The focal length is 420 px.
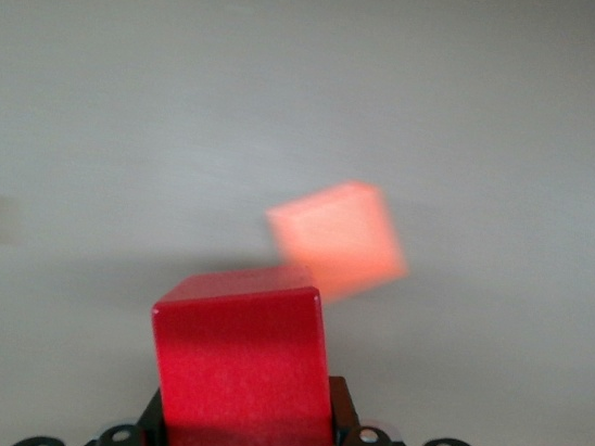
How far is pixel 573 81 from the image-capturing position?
0.895ft

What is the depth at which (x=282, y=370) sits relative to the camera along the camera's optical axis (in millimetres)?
118

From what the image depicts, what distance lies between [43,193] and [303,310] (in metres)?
0.20

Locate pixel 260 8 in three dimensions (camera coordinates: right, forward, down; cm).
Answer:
(-2.3, 25.4, -12.8)

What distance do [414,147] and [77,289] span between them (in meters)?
0.22

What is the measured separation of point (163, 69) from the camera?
0.816 feet

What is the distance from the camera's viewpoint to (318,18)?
0.845 feet

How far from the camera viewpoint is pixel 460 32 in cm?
26.6

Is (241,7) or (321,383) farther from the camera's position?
(241,7)

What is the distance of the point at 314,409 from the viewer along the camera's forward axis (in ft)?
0.39

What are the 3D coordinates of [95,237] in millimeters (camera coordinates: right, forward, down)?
(-120, 244, 8)

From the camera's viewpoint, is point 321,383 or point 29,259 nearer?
point 321,383

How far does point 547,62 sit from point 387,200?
0.439 feet

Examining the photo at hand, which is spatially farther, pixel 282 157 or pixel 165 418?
pixel 282 157

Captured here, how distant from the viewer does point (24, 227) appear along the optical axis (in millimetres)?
240

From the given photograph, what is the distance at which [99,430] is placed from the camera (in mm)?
244

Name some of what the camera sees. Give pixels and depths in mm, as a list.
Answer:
- table (93, 105): 245 mm
- orange cube (338, 241): 209 mm
- red block (240, 370): 117 mm

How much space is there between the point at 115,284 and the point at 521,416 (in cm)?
26.8
